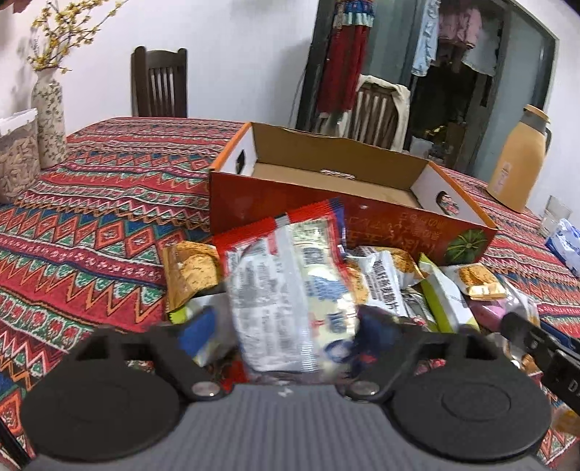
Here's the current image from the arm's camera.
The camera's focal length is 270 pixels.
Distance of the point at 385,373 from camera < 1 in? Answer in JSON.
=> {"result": false}
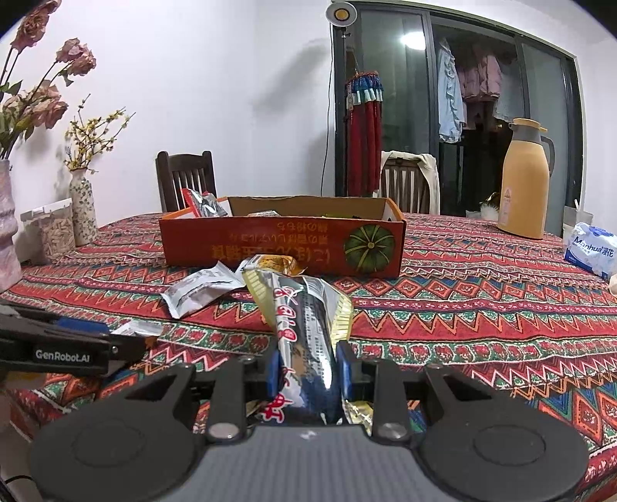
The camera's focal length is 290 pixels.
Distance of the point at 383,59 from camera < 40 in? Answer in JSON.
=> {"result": false}
